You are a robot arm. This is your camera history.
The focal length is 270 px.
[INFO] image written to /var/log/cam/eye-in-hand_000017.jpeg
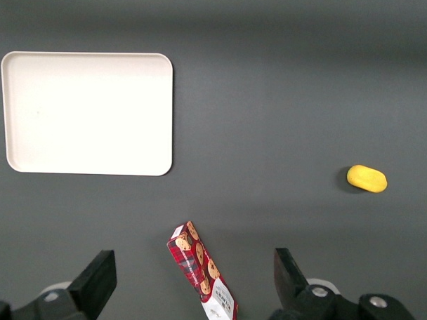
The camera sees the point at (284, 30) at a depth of 561 mm.
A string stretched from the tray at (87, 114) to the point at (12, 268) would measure 394 mm.
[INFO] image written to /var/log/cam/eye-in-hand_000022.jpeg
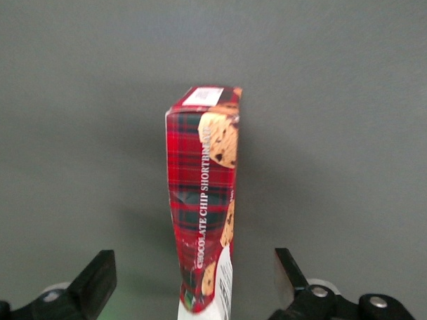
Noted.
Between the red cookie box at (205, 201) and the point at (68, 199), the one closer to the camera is the red cookie box at (205, 201).
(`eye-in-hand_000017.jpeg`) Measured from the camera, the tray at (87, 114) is 577 mm away.
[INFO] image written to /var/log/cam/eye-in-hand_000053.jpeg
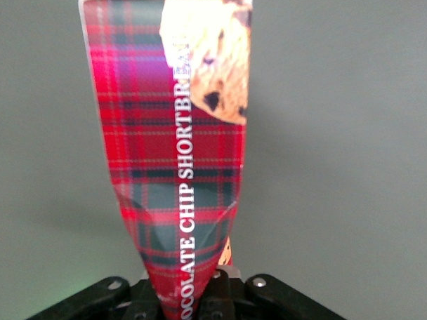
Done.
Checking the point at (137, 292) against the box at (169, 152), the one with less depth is the box at (169, 152).
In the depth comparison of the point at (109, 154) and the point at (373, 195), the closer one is the point at (109, 154).
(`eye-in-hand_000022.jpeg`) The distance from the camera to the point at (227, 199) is 171 mm.
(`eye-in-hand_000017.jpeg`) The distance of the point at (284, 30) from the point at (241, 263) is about 508 mm.
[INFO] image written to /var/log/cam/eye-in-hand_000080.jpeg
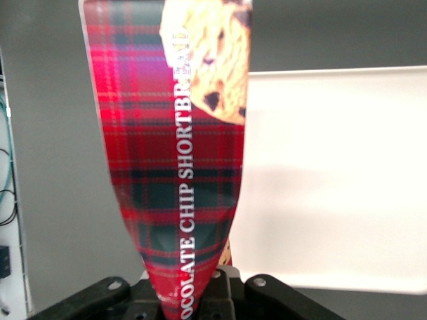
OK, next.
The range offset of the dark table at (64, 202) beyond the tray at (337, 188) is 62 mm.
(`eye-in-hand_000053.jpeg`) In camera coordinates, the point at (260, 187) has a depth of 287 mm.
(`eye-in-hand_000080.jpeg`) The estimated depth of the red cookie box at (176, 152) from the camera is 80 mm.
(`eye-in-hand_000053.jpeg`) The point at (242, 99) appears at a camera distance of 77 mm.
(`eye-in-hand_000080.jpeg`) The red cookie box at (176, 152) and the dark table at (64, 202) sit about 414 mm from each other.
